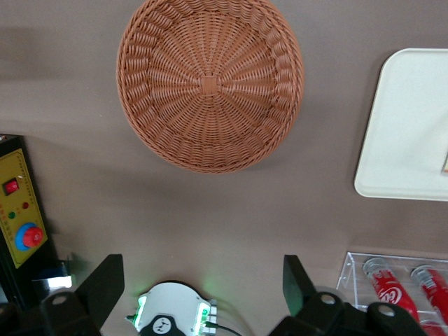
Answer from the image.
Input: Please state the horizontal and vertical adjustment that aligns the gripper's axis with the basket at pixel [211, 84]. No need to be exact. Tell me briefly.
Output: You'd move 0.01 m left and 0.15 m up.
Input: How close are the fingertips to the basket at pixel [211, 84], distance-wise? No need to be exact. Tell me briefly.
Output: My estimate: 0.35 m.
